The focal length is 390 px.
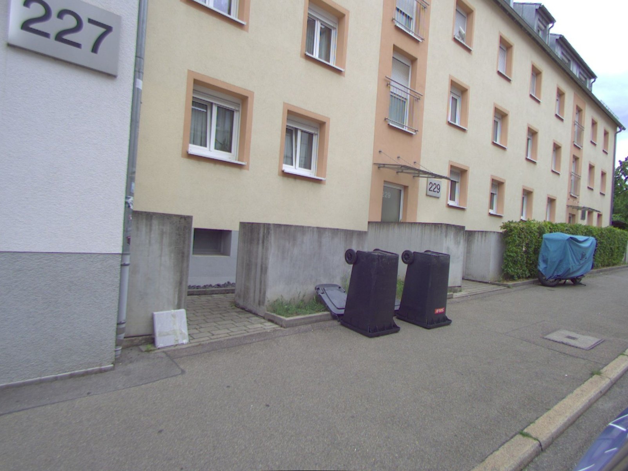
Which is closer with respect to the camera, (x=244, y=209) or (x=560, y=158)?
(x=244, y=209)

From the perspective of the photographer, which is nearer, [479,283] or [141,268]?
[141,268]

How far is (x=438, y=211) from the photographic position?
40.5 feet

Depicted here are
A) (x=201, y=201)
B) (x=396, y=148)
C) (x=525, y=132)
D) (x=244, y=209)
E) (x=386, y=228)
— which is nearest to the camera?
(x=201, y=201)

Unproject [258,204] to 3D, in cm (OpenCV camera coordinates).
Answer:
(-115, -61, 793)

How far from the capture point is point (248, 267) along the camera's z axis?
573cm

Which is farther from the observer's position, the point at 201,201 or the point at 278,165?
the point at 278,165

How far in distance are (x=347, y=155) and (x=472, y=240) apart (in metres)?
3.92

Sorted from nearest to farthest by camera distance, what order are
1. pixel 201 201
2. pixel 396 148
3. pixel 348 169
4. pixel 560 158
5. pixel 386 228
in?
1. pixel 201 201
2. pixel 386 228
3. pixel 348 169
4. pixel 396 148
5. pixel 560 158

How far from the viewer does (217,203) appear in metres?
7.34

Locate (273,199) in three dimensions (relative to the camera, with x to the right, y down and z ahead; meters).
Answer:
(-0.85, -0.73, 8.18)

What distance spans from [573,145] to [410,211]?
14464 mm

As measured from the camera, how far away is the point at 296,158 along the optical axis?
887cm

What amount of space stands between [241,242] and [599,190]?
25946mm

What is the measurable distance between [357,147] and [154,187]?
5136mm

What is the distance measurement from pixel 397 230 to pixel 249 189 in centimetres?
337

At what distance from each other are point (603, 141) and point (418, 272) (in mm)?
25303

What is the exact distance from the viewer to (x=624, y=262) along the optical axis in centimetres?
1746

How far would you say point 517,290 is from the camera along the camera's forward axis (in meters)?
8.99

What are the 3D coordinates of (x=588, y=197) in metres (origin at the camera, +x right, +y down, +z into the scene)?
(15.61, -2.10, 22.43)

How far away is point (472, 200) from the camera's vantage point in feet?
45.1

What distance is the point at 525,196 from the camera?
1684 cm

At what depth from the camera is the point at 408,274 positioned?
5.79 metres
